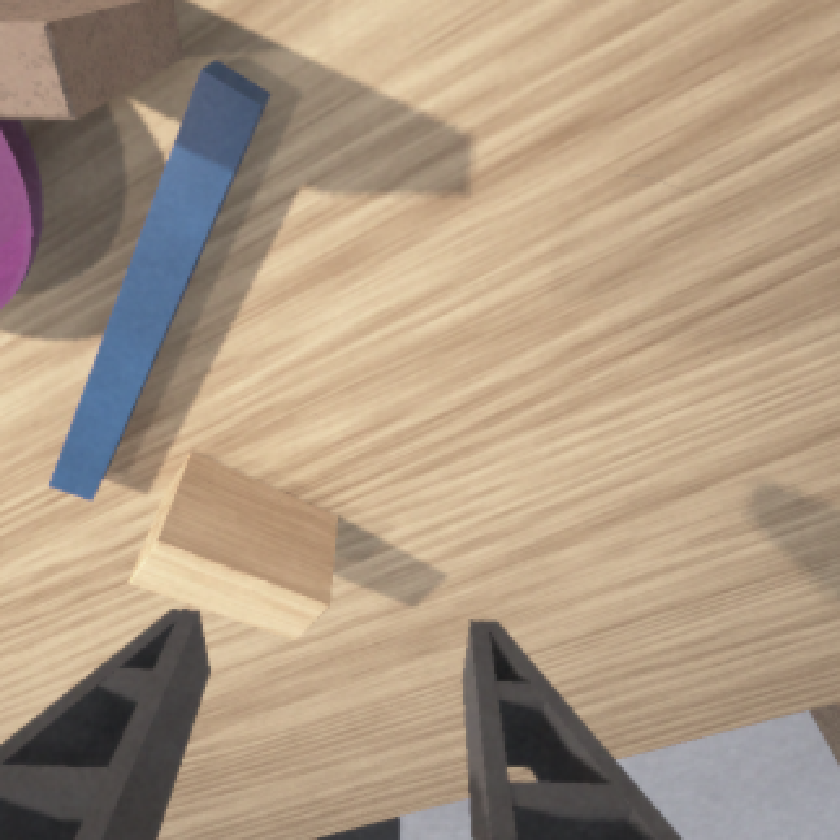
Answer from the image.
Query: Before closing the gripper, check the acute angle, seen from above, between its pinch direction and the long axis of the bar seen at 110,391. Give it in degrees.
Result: approximately 61 deg
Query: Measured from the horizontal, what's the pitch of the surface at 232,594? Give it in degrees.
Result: approximately 0 deg
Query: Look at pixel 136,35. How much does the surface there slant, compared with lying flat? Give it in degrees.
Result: approximately 90 deg
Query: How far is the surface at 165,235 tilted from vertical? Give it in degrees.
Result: approximately 90 deg
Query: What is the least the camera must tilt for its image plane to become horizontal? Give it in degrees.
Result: approximately 38 deg
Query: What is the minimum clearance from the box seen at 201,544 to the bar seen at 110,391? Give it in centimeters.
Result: approximately 2.6 cm
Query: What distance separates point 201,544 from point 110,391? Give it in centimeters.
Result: approximately 6.9 cm
